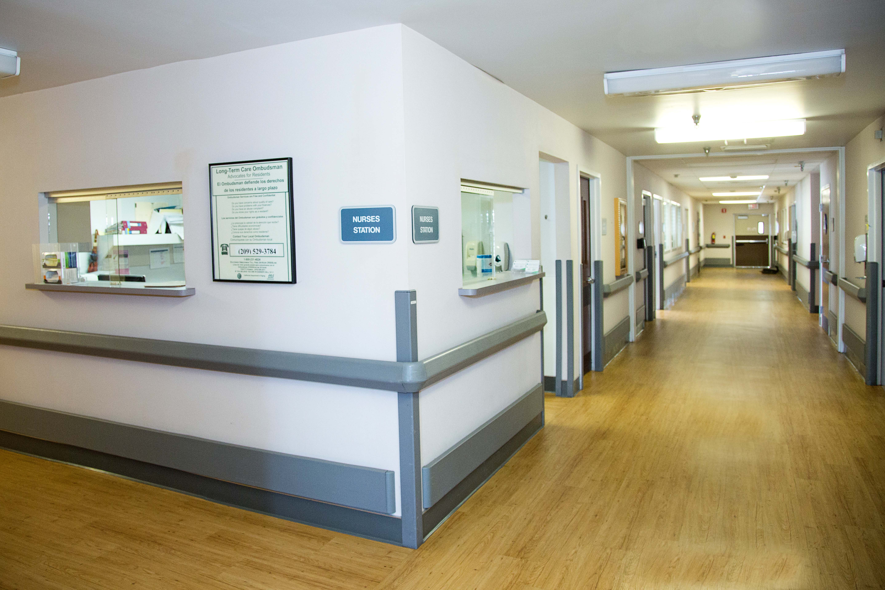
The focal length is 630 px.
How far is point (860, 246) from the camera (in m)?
6.297
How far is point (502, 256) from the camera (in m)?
4.613
